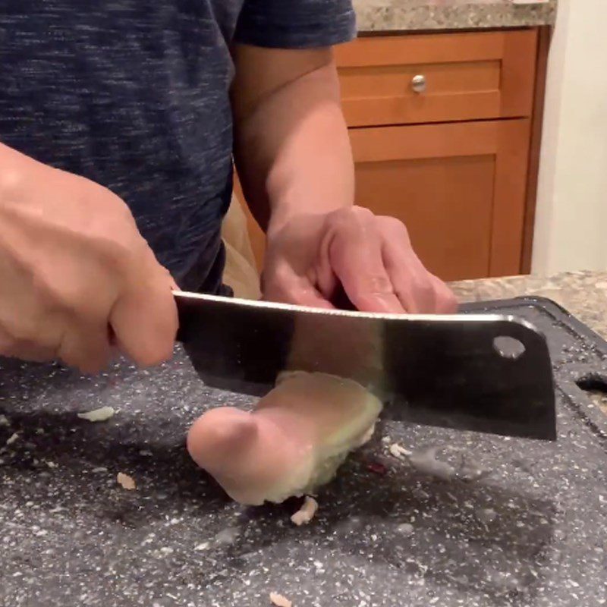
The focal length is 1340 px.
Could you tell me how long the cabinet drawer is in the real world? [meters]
0.37
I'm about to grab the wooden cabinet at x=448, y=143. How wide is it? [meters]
0.49
